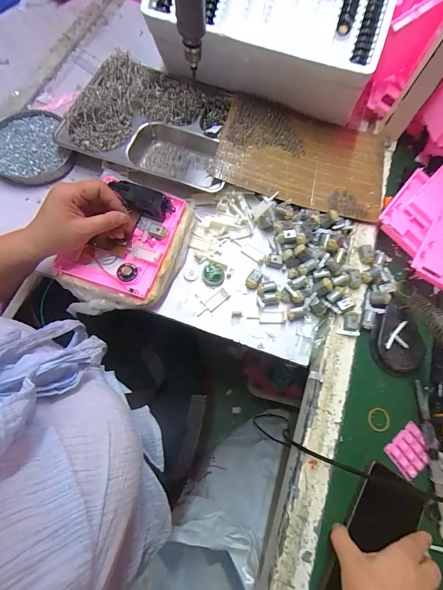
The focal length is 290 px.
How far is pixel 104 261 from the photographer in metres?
0.42

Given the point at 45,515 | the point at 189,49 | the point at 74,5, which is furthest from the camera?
the point at 74,5

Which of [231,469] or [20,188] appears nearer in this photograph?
[20,188]

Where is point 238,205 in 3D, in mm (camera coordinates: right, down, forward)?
(33, -154, 477)

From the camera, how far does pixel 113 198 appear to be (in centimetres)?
37.1

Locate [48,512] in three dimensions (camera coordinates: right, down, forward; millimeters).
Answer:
(-102, 130, 186)

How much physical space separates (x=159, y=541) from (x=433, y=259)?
0.56 m

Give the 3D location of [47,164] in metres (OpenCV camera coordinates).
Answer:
(-0.284, -0.220, 0.495)

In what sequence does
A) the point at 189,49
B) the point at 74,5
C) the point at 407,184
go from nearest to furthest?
the point at 189,49 → the point at 407,184 → the point at 74,5

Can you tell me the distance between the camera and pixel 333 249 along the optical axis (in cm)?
42.5

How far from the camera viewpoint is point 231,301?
44.3 centimetres

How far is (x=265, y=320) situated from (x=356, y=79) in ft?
1.24

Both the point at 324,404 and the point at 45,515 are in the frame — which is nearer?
the point at 45,515

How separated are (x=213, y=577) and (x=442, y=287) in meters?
0.80

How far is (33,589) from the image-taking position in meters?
0.16

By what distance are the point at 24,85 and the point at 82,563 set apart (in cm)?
70.9

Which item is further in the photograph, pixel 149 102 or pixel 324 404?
pixel 149 102

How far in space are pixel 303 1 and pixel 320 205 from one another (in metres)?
0.29

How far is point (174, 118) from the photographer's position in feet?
1.64

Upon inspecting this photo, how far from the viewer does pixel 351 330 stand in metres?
0.40

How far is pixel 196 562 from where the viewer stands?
719 millimetres

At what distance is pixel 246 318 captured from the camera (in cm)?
43.3

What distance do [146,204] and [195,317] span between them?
0.18 m
